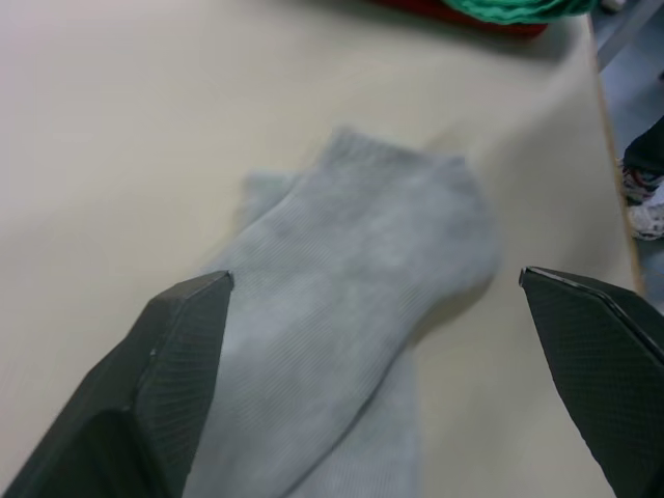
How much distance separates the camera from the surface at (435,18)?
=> 26.7 centimetres
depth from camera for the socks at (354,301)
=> 15.7 centimetres
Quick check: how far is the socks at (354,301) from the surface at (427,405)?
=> 4.5 centimetres
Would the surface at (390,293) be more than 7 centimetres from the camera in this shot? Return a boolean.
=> true
